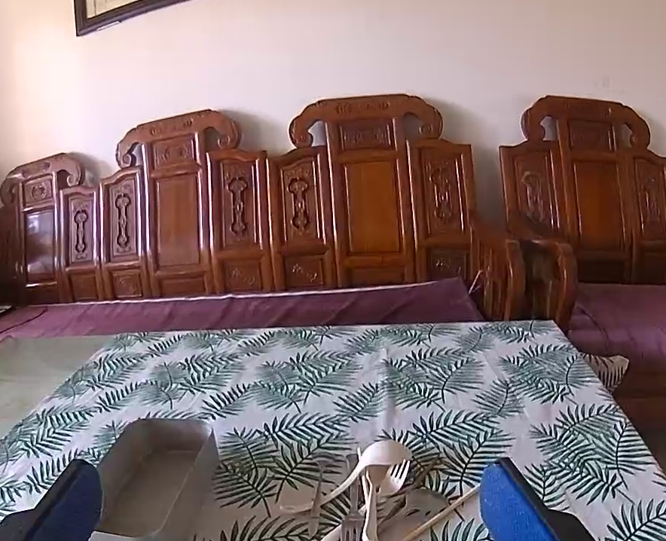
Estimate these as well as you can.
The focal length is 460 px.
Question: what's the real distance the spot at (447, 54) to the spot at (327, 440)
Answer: 141.0 cm.

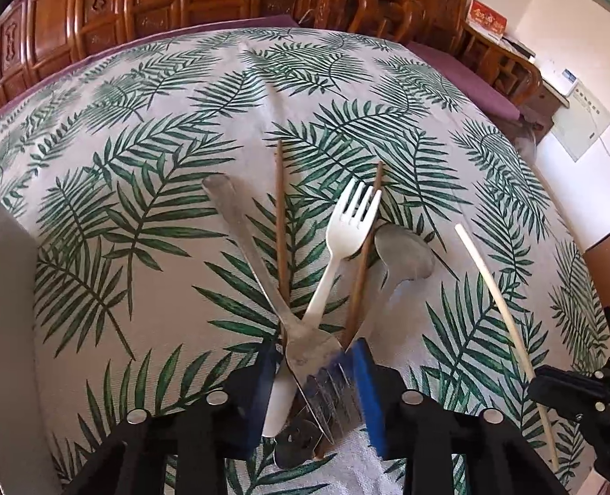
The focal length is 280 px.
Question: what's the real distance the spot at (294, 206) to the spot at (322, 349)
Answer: 9.5 cm.

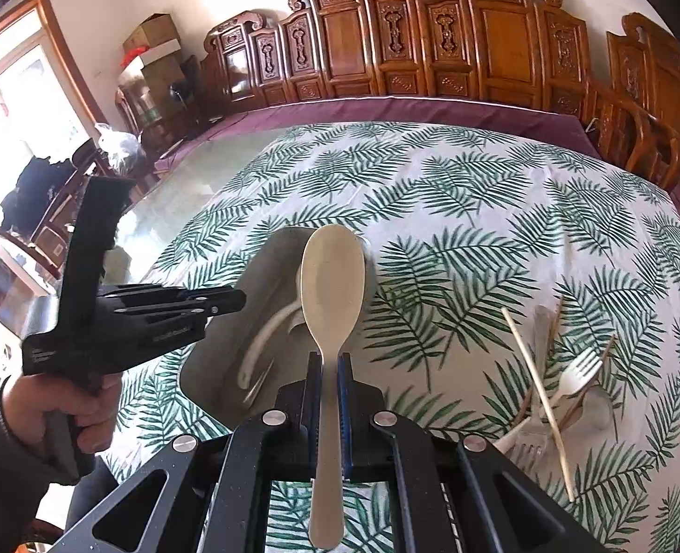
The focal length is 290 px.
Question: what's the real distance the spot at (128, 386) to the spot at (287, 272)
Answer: 27.3 cm.

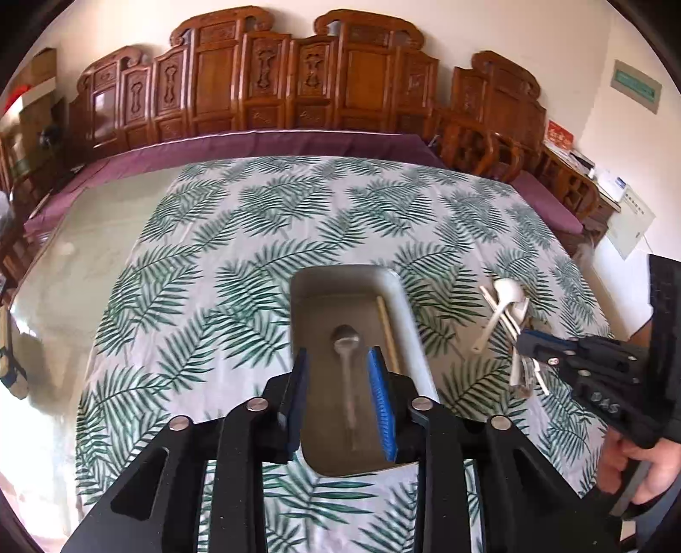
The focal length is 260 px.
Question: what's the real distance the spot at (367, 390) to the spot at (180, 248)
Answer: 33.9 cm.

